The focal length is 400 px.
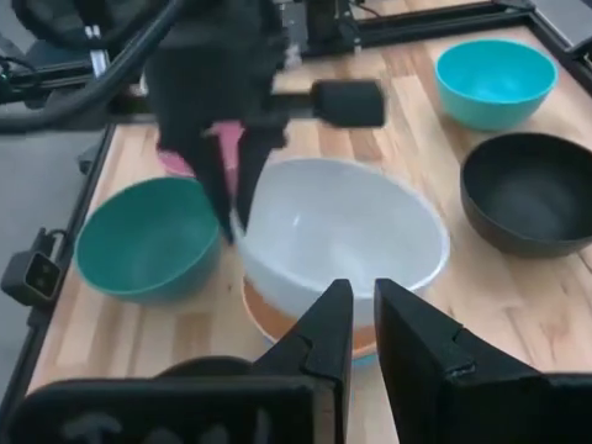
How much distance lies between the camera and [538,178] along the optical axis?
43.1cm

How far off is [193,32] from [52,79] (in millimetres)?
732

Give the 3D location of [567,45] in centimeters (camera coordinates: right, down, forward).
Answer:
(43.9, -28.6, 61.3)

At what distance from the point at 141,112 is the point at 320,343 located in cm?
21.1

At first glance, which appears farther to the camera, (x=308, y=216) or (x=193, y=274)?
(x=193, y=274)

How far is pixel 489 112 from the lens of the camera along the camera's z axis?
18.79 inches

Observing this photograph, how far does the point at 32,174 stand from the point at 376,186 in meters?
2.18

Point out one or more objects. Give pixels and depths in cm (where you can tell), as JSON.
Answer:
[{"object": "orange bowl", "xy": [273, 317]}, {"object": "white bowl", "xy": [341, 241], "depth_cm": 32.0}]

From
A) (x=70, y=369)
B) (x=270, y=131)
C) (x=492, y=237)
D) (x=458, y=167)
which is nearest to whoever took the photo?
(x=270, y=131)

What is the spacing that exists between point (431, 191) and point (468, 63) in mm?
218

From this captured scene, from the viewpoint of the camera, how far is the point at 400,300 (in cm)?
8.8

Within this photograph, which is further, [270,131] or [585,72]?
[585,72]

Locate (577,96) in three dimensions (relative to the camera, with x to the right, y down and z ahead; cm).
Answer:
(41.4, -18.4, 55.7)

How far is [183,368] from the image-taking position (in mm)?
322

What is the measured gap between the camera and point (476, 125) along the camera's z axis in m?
0.51

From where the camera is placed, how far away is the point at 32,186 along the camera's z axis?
1.97 metres

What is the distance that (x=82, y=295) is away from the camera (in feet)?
1.53

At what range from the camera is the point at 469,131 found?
1.783ft
